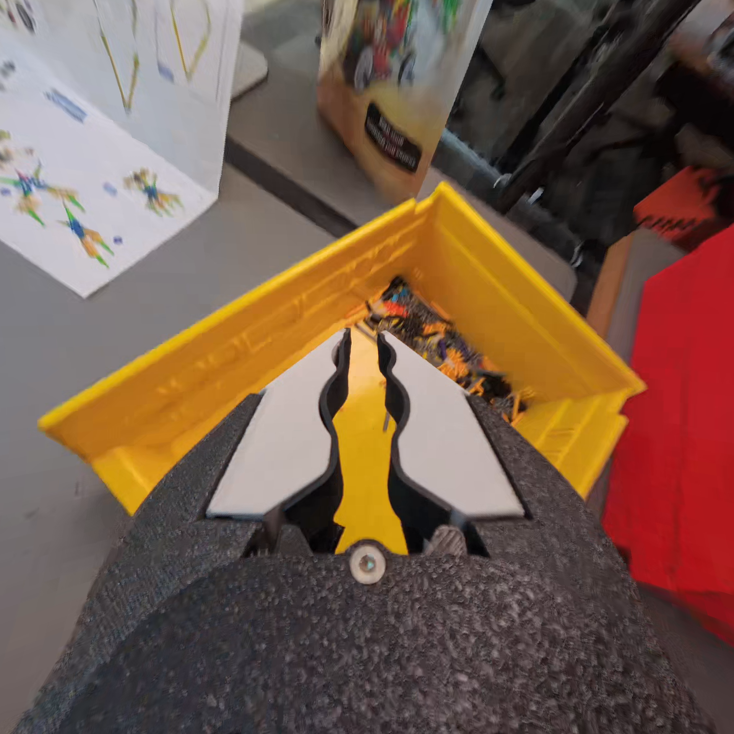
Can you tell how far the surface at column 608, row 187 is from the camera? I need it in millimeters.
1745 mm
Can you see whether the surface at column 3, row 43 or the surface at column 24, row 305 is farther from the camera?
the surface at column 3, row 43
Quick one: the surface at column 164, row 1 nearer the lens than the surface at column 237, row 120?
yes
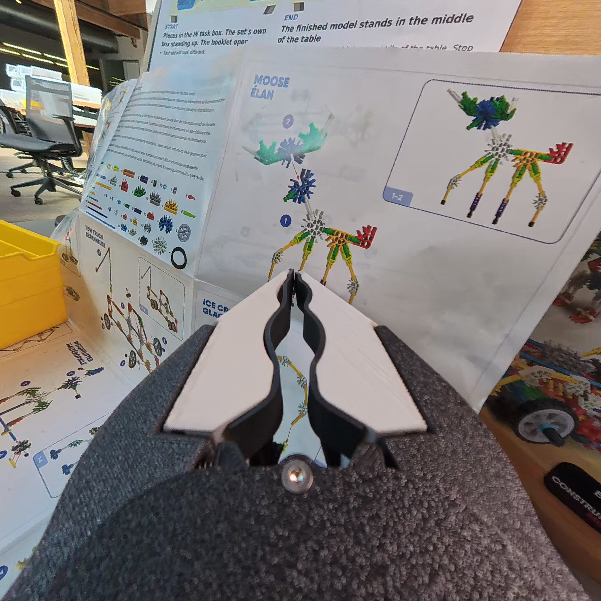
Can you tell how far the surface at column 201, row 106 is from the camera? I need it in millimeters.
190 mm
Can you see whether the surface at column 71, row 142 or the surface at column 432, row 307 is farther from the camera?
the surface at column 71, row 142
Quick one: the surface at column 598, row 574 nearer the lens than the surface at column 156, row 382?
no
